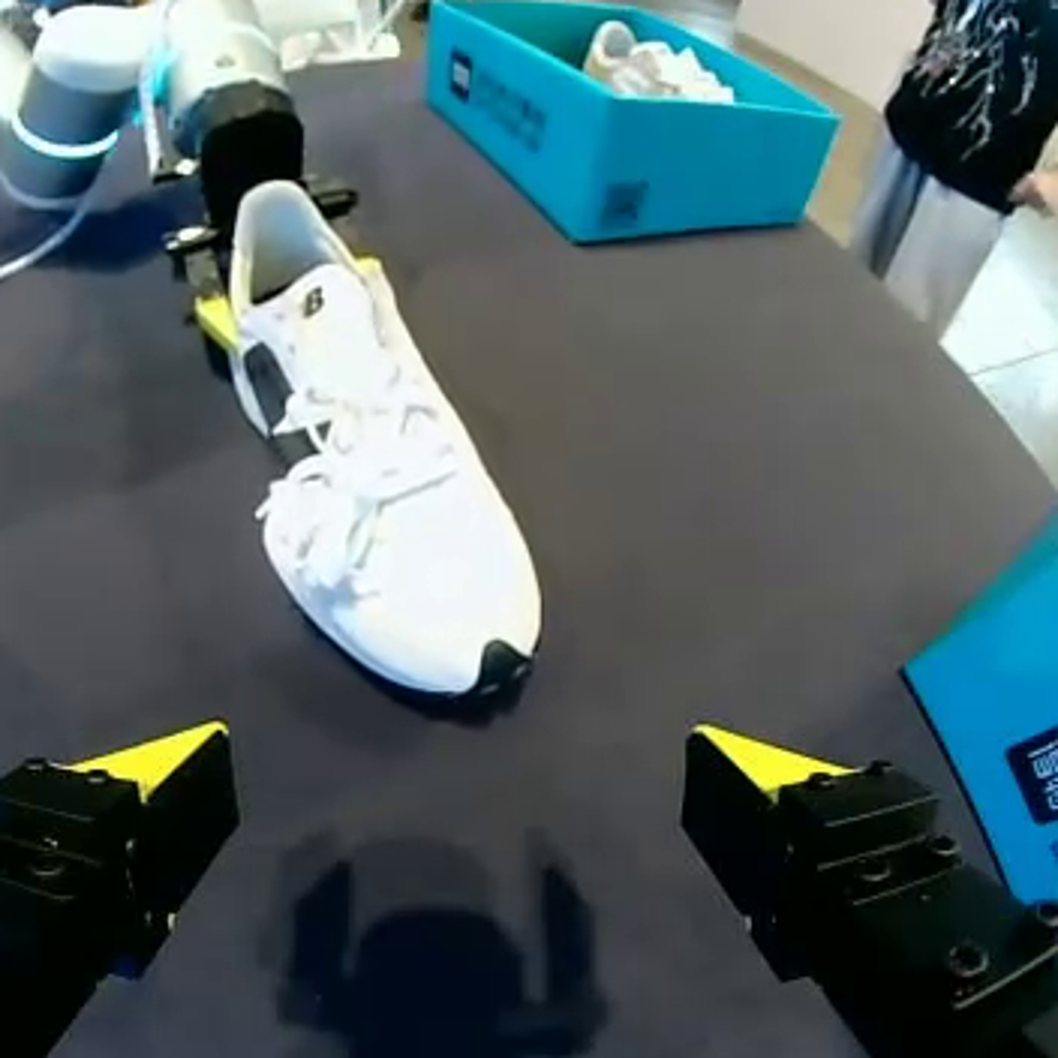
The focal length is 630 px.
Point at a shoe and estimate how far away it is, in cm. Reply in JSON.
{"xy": [392, 536], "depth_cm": 25.4}
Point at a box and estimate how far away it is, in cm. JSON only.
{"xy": [617, 166], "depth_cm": 43.9}
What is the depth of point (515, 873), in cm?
24.4
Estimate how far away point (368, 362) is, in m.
0.280
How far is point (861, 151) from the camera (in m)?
3.038
